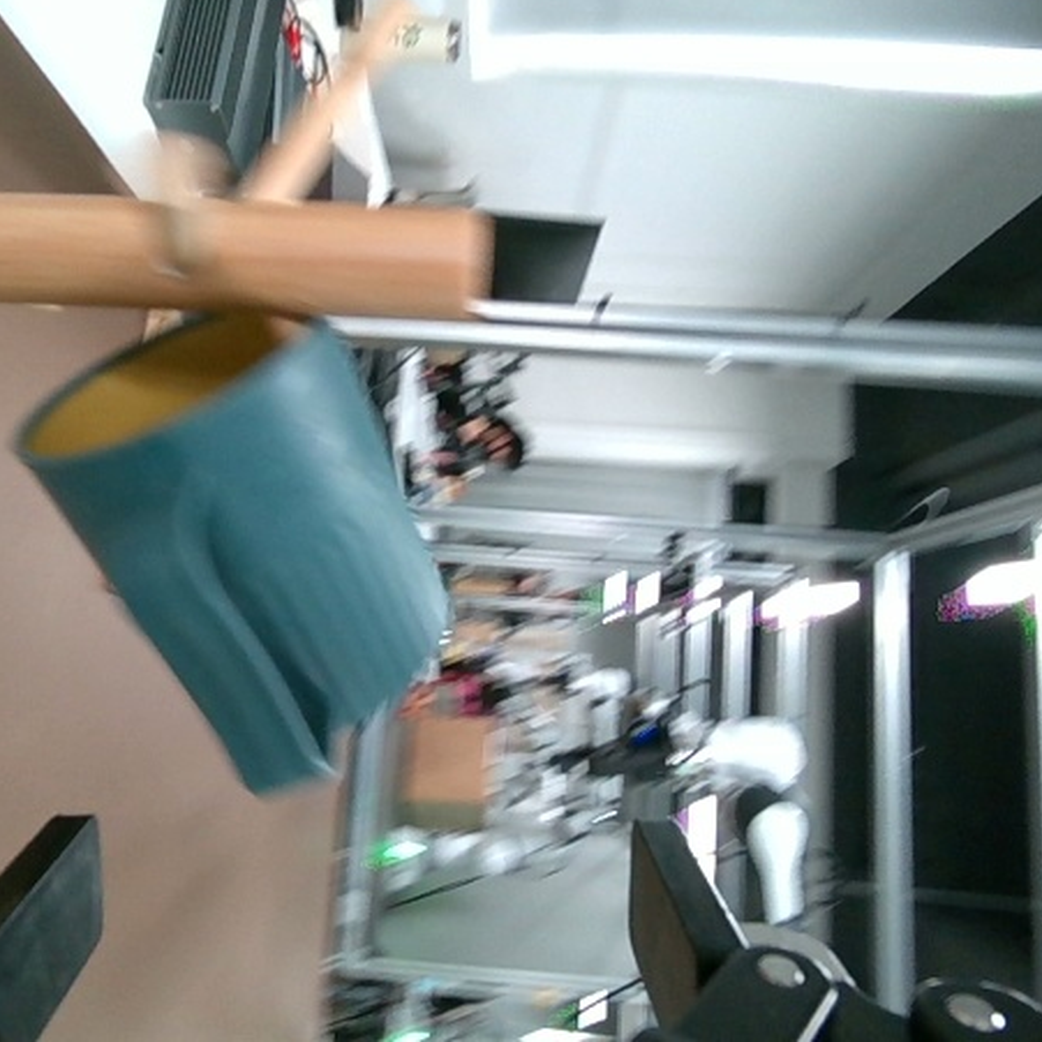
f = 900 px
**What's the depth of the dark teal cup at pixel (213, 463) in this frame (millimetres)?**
I'd estimate 170 millimetres.

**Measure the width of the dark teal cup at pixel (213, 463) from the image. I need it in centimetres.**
I'd estimate 6.3 centimetres.

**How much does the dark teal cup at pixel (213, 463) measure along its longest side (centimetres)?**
I make the dark teal cup at pixel (213, 463) about 10.4 centimetres.

